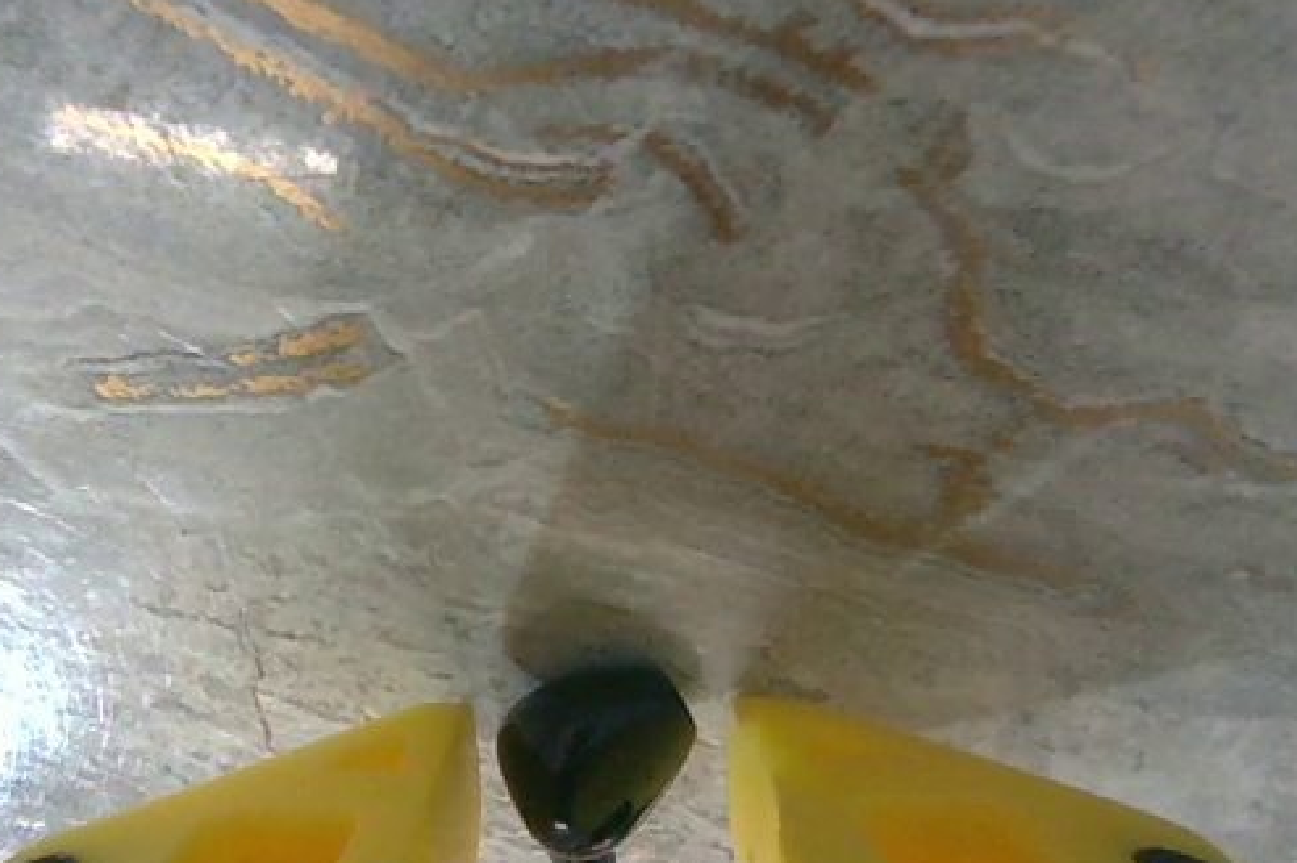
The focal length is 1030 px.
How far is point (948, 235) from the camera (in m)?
0.062
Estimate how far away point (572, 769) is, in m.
0.081
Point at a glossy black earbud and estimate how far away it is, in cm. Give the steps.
Position in the image: (595, 743)
Opposite edges: (533, 834), (643, 667)
Span in pixels = sqrt((643 - 533)^2 + (834 - 667)^2) = 200 px
Actual span ≈ 1.6 cm
Distance from the camera = focal length * actual span / span in pixels = 1030 * 1.6 / 200 = 8.2 cm
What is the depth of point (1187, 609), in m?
0.078
